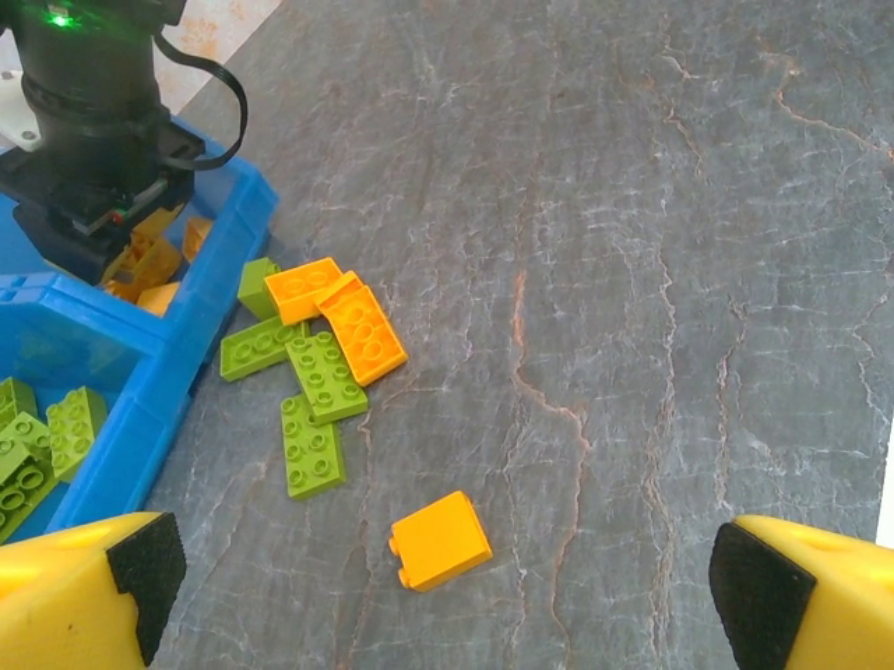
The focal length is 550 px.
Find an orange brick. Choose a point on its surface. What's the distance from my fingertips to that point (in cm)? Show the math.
Where the fingertips would meet: pixel (447, 539), depth ≈ 9.4 cm
Orange brick: pixel (294, 286), depth ≈ 36.3 cm
Ahead = object depth − fingertip depth = 36.3 − 9.4 = 26.9 cm
Right of the fingertips ≈ -9.8 cm
Down from the fingertips ≈ -6.7 cm
Straight-line distance = √(ahead² + right² + down²) = √(26.9² + (-9.8)² + (-6.7)²) = 29.4 cm
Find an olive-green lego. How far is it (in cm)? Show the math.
Position in the image: (76, 419)
Edge pixels: (52, 463), (88, 389)
Size in pixels = √((88 − 52)² + (463 − 389)²) = 82 px
Actual size ≈ 5.5 cm
Distance = focal length × actual size ÷ size in pixels = 550 × 5.5 ÷ 82 = 36.9 cm
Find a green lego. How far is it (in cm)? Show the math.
Position in the image: (314, 461)
Edge pixels: (284, 449), (338, 441)
Size in pixels = √((338 − 284)² + (449 − 441)²) = 55 px
Actual size ≈ 3.3 cm
Distance = focal length × actual size ÷ size in pixels = 550 × 3.3 ÷ 55 = 33.0 cm
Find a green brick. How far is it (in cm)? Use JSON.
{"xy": [256, 348], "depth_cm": 36.8}
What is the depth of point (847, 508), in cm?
22.2
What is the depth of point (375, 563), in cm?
27.5
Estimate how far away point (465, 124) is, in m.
0.447
